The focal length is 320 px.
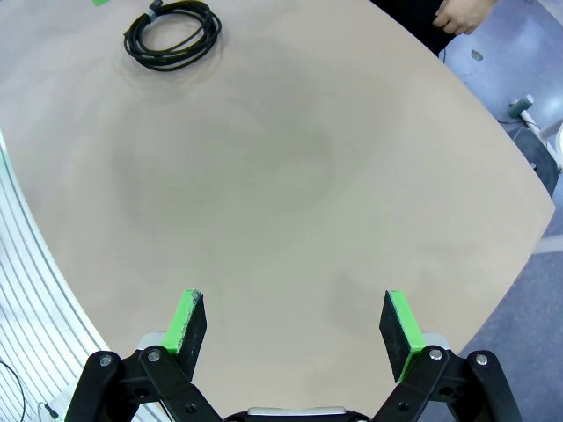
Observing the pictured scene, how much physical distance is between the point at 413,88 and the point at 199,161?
300 millimetres

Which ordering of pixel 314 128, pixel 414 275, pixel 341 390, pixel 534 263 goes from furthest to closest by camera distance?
1. pixel 534 263
2. pixel 314 128
3. pixel 414 275
4. pixel 341 390

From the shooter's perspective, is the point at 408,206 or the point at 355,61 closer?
the point at 408,206

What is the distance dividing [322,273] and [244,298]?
0.294 feet

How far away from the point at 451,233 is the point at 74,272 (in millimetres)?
473

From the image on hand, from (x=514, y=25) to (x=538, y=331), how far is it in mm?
2037

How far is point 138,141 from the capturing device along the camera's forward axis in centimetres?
36.4

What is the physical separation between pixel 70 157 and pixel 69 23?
30.1 centimetres

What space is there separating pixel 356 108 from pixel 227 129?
163mm

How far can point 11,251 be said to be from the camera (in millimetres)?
373

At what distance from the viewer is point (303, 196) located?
35.7cm

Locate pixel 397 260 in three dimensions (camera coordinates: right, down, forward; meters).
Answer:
(0.130, 0.045, 0.348)

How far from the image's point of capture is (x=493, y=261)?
350 millimetres

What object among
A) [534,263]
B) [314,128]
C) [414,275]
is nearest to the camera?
[414,275]

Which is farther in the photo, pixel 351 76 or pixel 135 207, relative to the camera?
pixel 351 76

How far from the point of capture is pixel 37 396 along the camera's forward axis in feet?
1.14

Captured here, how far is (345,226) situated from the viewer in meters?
0.35

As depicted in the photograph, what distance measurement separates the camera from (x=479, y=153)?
37.3 cm

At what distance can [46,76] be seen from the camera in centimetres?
38.2

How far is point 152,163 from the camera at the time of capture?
1.180 feet

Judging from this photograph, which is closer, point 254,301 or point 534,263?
point 254,301

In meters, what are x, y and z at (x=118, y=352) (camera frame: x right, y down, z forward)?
(-0.197, 0.156, 0.319)

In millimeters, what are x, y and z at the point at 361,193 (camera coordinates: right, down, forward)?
(90, -32, 359)
